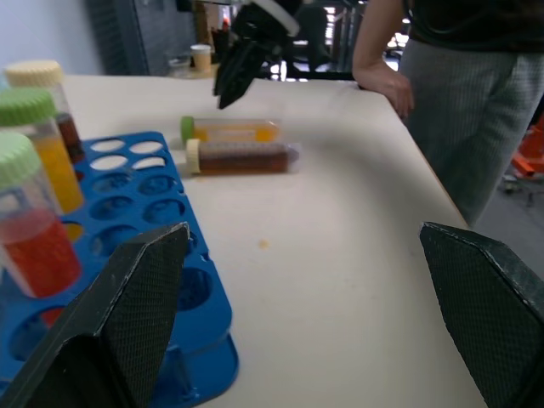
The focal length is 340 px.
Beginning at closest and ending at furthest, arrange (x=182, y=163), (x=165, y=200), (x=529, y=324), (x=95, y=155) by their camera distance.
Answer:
(x=529, y=324) → (x=165, y=200) → (x=95, y=155) → (x=182, y=163)

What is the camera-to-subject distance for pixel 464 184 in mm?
742

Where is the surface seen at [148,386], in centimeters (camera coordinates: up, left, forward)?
(-3.9, 2.6, 7.0)

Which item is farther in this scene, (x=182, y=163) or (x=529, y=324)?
(x=182, y=163)

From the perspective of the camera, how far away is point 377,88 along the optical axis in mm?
623

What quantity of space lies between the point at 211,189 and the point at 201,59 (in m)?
1.122

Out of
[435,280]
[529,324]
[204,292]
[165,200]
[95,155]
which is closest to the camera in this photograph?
[529,324]

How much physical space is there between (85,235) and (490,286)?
20.7 centimetres

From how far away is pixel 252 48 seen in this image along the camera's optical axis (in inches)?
14.07

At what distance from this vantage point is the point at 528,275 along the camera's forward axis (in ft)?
0.217

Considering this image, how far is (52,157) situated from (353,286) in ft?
0.683

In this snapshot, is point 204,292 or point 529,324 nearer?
point 529,324

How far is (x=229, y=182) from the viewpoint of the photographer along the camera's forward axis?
338 millimetres

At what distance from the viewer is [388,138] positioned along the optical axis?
43.5 centimetres

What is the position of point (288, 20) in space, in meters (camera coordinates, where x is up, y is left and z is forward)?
(0.189, -0.017, 0.348)

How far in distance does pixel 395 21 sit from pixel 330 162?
1.320 ft

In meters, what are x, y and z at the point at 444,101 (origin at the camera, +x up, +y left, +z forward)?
(0.201, -0.344, 0.665)

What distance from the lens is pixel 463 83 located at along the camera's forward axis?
63.7 cm

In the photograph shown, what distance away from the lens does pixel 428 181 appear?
0.349 meters

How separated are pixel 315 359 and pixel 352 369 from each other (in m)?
0.020

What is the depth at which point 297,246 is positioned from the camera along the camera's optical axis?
26.3cm

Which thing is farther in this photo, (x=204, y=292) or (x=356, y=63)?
(x=356, y=63)

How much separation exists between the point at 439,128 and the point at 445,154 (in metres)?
0.062
